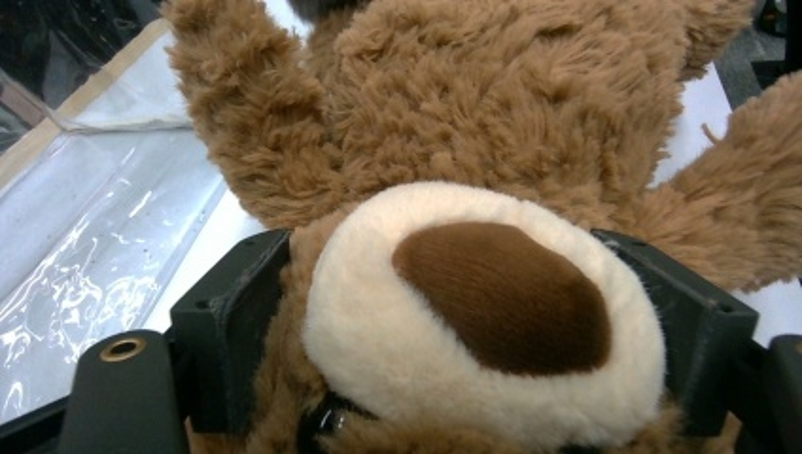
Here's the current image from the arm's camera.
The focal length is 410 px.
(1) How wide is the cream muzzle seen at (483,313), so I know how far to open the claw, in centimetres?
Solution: 6.0
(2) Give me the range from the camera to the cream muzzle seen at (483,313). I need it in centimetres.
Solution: 6.5
